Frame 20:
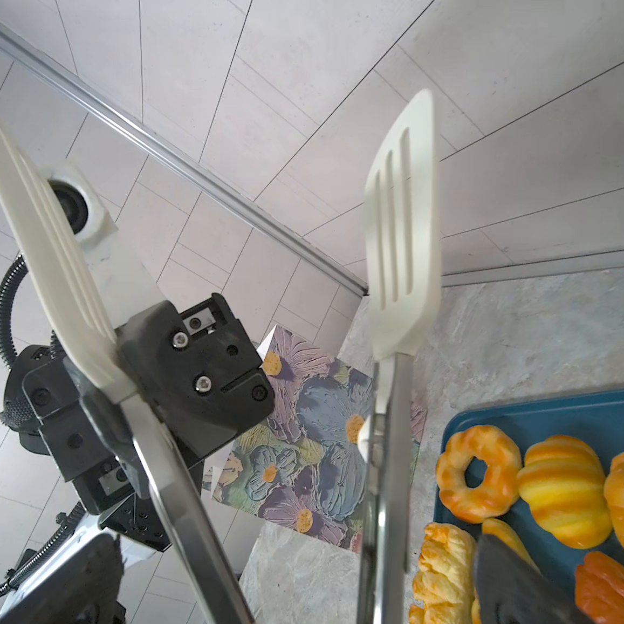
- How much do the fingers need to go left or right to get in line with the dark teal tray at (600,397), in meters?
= 0.310 right
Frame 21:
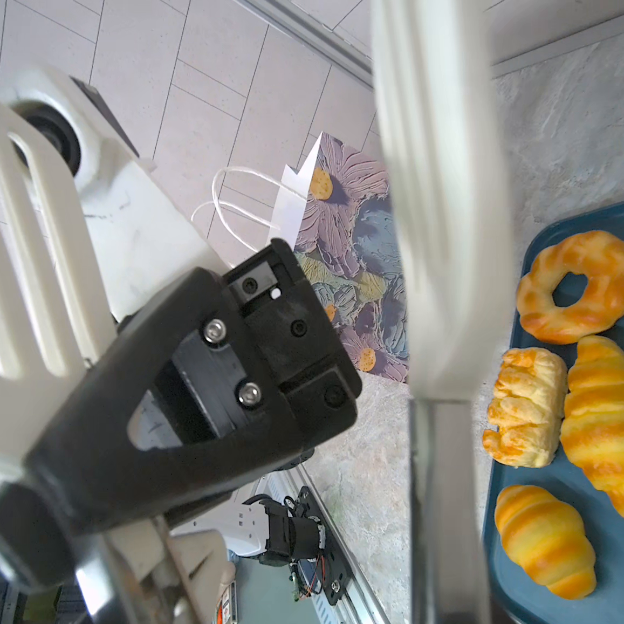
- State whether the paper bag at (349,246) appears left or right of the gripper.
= right
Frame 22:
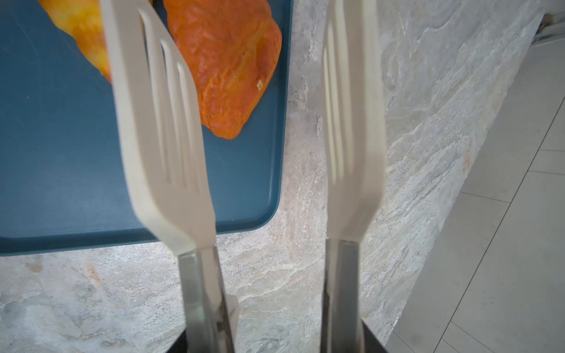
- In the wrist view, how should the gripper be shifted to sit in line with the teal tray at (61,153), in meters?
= 0.171 left, then 0.040 up
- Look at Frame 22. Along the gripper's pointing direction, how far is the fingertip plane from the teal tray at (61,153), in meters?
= 0.099
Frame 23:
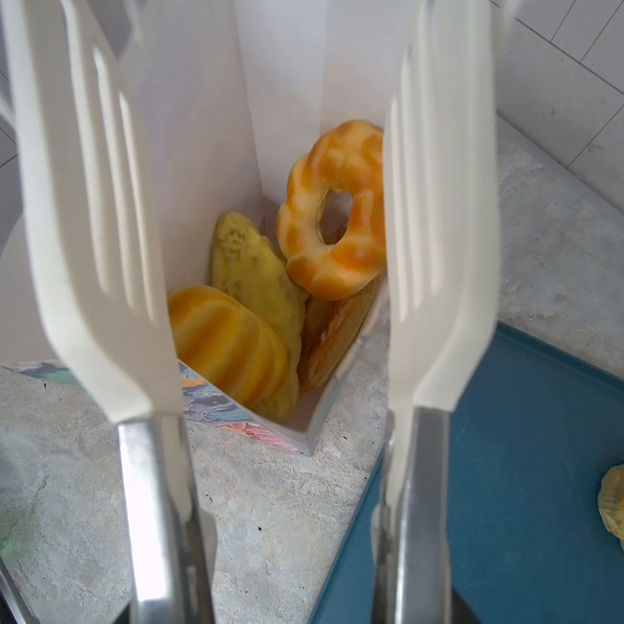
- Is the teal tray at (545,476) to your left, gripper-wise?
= nope
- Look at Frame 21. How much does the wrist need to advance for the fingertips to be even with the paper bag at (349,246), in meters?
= 0.325
